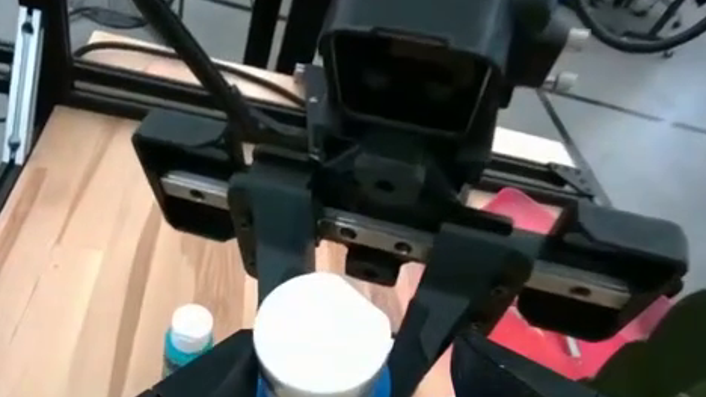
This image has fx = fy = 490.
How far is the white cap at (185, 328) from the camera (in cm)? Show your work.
Actual size ≈ 2.7 cm
Edges: (171, 328), (211, 328)
Size in pixels = 211 - 171 = 40 px
Depth = focal length · actual size / size in pixels = 490 · 2.7 / 40 = 33.1 cm
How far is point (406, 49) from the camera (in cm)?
12.9
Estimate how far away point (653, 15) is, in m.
4.170
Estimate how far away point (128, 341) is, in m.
0.412
